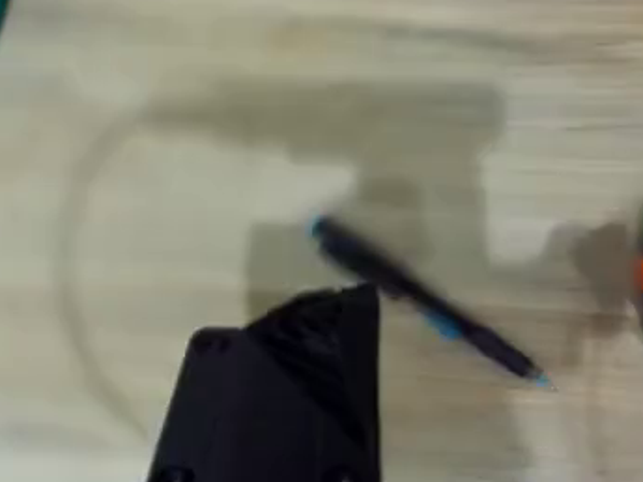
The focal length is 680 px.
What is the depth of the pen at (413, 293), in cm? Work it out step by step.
Actual size ≈ 14.5 cm
Edge pixels: (312, 226), (550, 384)
Apparent size = √((550 - 312)² + (384 - 226)²) = 286 px
Distance from the camera = focal length × actual size / apparent size = 680 × 14.5 / 286 = 34.5 cm
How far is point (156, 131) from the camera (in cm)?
32.8
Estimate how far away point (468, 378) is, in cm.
34.5
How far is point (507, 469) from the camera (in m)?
0.350
